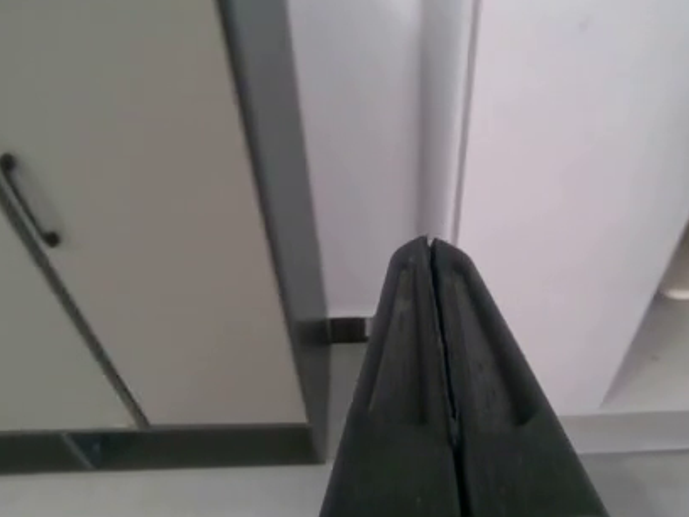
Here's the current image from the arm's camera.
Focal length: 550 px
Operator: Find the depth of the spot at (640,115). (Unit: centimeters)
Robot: 46.0 centimeters
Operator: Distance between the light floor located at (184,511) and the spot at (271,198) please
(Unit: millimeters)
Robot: 623 millimeters
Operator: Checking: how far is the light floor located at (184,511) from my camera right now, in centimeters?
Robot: 90.8 centimeters
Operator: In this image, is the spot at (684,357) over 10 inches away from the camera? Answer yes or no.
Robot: yes
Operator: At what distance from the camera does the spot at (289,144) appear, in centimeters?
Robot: 65.6 centimeters
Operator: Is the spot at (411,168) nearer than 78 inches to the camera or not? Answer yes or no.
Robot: yes
